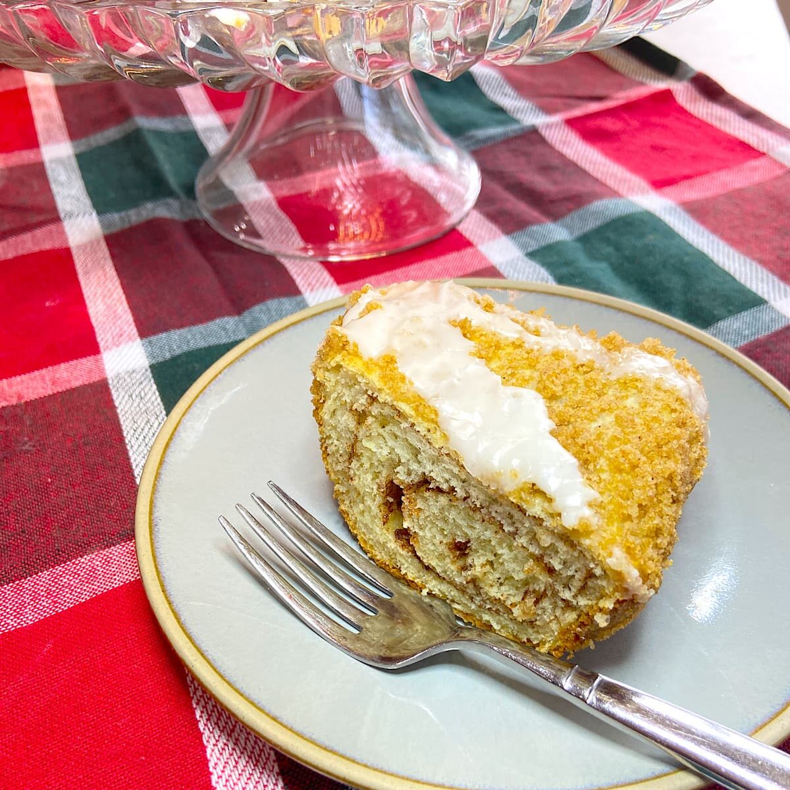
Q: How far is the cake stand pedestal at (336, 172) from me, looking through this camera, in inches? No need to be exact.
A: 19 inches
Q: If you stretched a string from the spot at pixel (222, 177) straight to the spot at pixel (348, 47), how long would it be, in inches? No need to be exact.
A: 6 inches
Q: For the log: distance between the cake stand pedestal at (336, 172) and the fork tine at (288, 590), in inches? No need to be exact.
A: 9 inches
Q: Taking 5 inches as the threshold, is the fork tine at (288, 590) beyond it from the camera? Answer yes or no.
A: yes
